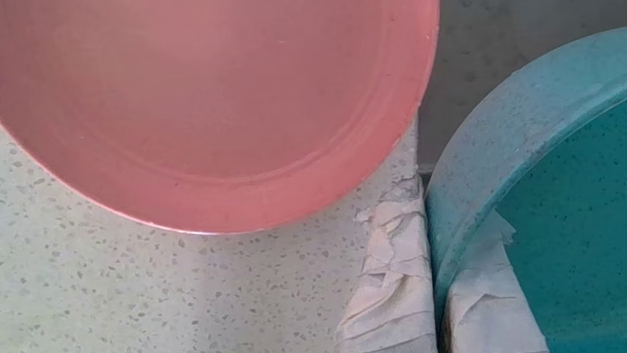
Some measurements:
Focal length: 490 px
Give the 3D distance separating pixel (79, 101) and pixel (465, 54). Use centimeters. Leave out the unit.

36

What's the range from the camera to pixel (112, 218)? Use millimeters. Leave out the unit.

270

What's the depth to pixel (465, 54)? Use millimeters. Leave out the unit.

483

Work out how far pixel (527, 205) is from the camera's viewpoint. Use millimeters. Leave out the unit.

156

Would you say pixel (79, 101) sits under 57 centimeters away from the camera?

yes

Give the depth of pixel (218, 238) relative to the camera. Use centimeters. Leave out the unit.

28

